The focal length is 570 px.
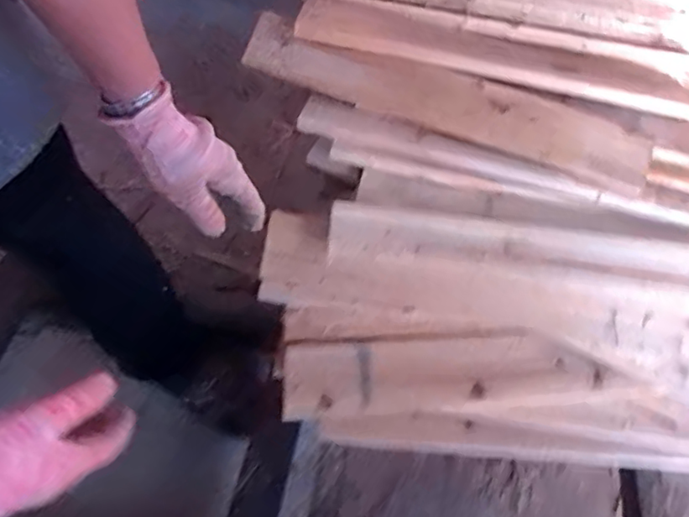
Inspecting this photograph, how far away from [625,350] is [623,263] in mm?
104

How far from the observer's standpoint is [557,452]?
682 millimetres

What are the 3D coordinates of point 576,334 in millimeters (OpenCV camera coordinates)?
(275, 89, 648)

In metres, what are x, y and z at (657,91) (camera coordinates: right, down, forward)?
(0.395, -0.210, 0.660)

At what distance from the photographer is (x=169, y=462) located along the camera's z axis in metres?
0.900

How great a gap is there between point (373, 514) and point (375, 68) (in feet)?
2.055

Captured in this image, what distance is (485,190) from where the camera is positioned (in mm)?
664

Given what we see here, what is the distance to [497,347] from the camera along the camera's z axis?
0.683 m

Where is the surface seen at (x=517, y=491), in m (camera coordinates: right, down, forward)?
(0.268, 0.355, 0.870)

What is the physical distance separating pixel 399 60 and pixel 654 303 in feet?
1.349

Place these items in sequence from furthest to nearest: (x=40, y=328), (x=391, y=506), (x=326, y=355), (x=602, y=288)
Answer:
(x=40, y=328) → (x=391, y=506) → (x=326, y=355) → (x=602, y=288)

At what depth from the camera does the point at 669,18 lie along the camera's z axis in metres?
0.662

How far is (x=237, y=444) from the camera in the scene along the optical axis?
916 mm

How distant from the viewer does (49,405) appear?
1.506ft

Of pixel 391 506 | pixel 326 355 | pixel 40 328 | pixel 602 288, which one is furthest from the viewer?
pixel 40 328

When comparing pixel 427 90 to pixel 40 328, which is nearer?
pixel 427 90

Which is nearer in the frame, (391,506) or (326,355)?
(326,355)

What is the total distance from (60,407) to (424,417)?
1.271ft

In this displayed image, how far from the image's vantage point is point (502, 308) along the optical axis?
2.125 ft

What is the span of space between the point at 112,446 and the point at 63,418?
5.9 centimetres

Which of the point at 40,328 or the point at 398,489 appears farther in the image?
the point at 40,328

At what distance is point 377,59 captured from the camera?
666mm

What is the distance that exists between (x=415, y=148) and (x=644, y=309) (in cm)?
32.3
